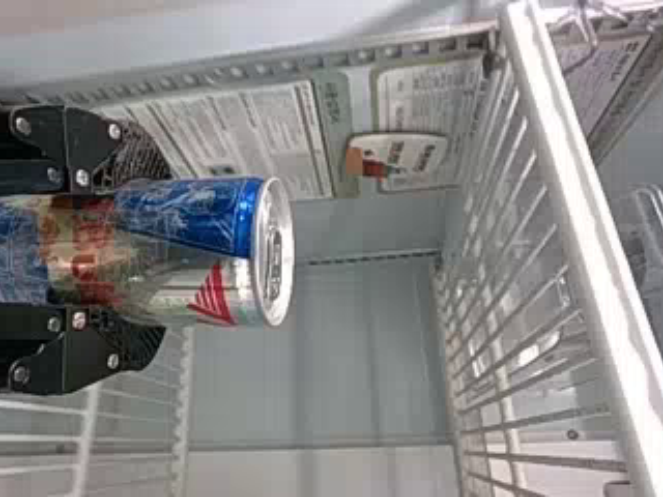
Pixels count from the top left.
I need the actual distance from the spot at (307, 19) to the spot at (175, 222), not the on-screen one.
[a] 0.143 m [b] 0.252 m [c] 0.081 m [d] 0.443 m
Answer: [a] 0.143 m
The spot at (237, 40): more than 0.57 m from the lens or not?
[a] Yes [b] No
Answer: [b] No
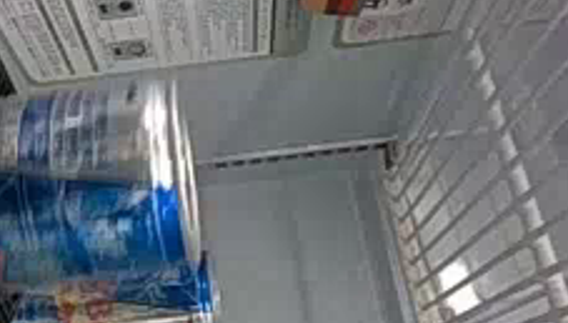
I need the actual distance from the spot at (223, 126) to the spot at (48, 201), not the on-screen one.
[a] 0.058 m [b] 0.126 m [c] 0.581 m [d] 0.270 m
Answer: [d] 0.270 m
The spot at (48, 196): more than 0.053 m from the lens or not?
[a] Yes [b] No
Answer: [a] Yes
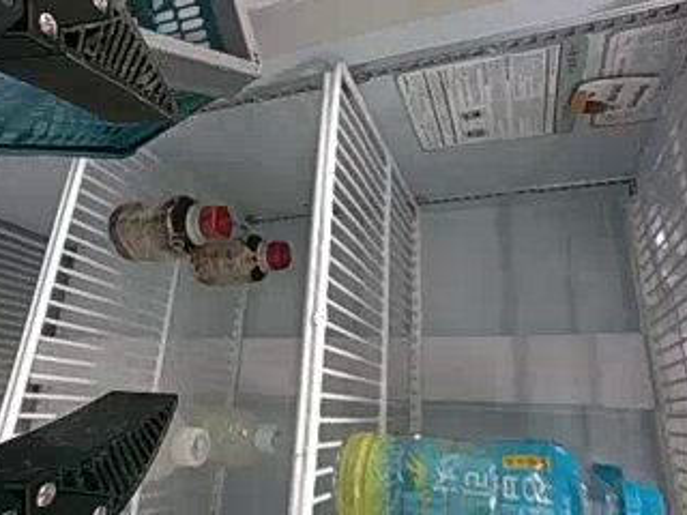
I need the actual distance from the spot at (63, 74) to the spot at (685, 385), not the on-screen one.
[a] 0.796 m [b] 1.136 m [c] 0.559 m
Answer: [c] 0.559 m
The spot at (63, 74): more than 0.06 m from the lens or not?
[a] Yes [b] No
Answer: [a] Yes
